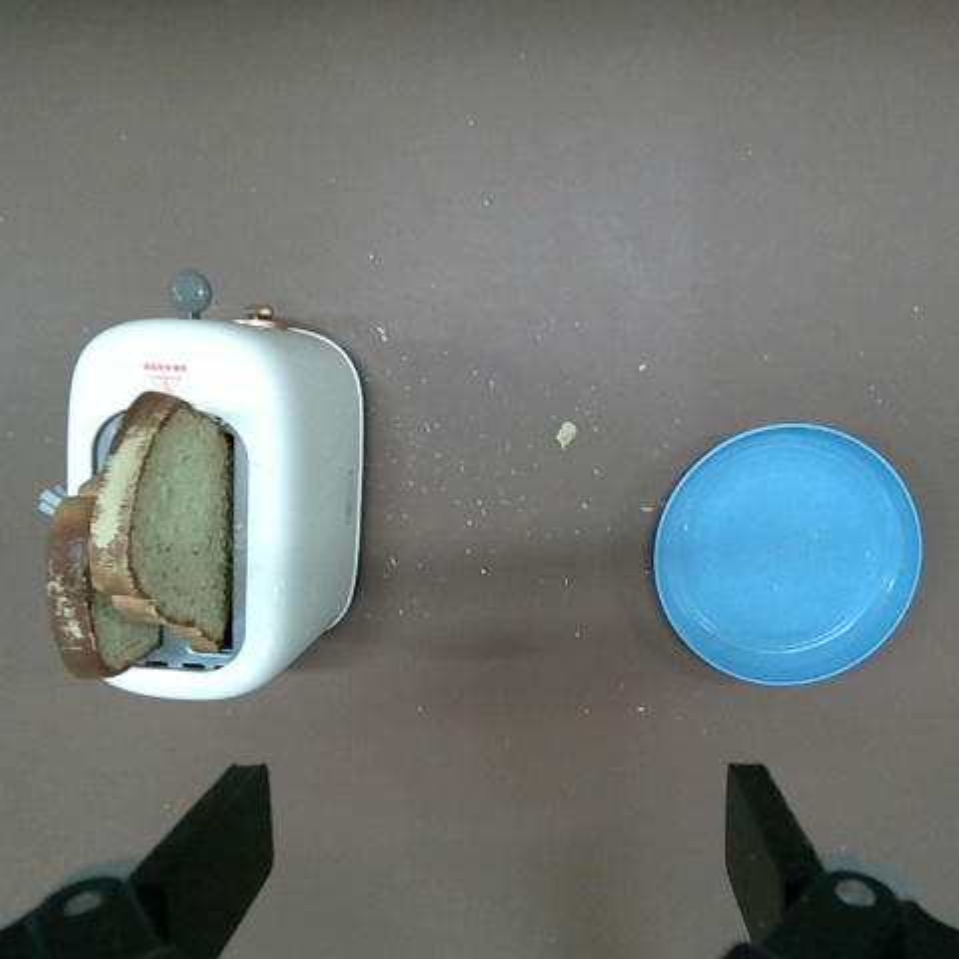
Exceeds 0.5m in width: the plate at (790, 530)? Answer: No
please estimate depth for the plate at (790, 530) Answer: ~58.9cm
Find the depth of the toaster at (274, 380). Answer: ~43.6cm
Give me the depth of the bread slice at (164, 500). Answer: ~37.9cm
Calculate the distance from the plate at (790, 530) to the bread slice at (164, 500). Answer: ~42.8cm
